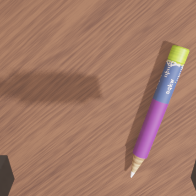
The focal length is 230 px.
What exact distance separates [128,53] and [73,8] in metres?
0.062

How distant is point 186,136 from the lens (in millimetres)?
224

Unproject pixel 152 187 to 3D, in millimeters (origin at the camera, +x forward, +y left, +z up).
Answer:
(241, -57, -94)

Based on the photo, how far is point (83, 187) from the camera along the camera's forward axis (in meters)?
0.245

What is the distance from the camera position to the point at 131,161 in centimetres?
23.4

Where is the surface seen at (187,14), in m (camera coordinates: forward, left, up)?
(0.194, -0.077, 0.073)

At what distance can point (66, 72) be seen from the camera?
0.214 metres

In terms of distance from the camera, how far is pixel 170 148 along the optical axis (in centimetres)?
22.8

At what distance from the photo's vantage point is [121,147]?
0.230 meters

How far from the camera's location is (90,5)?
0.197 metres

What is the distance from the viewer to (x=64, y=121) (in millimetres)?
226

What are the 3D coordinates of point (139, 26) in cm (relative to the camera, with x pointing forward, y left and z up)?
(19.9, -3.6, 6.3)

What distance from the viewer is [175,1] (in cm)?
19.2
